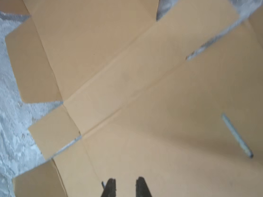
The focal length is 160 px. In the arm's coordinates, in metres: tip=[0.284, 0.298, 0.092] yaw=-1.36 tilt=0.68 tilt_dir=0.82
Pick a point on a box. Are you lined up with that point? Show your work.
Box: pixel (179, 104)
Going straight down, the gripper lands at: (155, 153)
Offset right in the image ≈ 0.026 m
Offset up in the image ≈ 0.048 m
Image right, in the arm's axes = (cos(yaw), sin(yaw)) = (cos(-1.36), sin(-1.36)) = (0.209, -0.978)
Image up, in the arm's axes = (-sin(yaw), cos(yaw)) = (0.978, 0.209)
Move = offset right · image right + offset up · image up = 0.026 · (0.209, -0.978) + 0.048 · (0.978, 0.209) = (0.052, -0.015) m
Goal = tip + move = (0.284, 0.298) + (0.052, -0.015) = (0.336, 0.283) m
Length of the move = √(0.052² + (-0.015)²) = 0.054 m
Lined up (within 0.02 m)? 0.054 ≥ 0.02, so no
